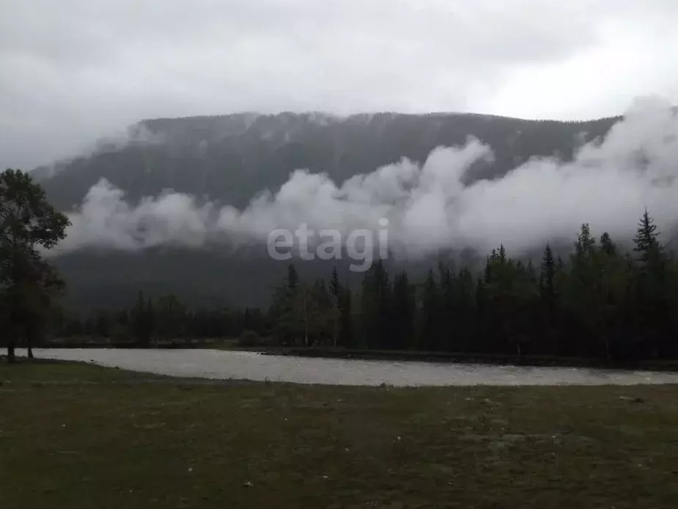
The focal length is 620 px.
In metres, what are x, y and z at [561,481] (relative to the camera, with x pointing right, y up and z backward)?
(5.02, -5.14, -14.27)

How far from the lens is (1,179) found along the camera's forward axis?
5394 centimetres

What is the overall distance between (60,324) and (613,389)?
169 feet

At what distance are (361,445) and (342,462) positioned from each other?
1.53 meters

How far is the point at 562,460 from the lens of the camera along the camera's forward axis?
621 inches

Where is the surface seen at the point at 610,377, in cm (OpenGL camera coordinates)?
(2738, -1237, -6343)

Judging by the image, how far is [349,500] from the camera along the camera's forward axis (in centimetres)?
1327

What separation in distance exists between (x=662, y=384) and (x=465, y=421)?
754 inches

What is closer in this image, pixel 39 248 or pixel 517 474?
pixel 517 474

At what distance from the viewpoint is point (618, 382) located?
51.0 m

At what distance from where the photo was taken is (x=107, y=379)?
1419 inches

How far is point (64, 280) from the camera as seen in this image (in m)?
61.2

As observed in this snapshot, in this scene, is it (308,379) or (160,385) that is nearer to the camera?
(160,385)

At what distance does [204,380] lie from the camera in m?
35.1

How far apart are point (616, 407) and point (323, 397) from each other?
11049 mm

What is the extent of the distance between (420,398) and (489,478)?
35.6 ft

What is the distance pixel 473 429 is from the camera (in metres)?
18.8

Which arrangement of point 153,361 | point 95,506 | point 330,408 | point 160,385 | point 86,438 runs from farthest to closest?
point 153,361 → point 160,385 → point 330,408 → point 86,438 → point 95,506

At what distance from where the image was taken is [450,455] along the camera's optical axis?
16.1 meters

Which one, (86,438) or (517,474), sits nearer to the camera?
(517,474)

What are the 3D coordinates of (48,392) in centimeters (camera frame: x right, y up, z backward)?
(-1313, -625, -2805)

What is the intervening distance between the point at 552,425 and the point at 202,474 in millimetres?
10830

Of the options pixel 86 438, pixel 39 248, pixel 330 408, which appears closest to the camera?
pixel 86 438
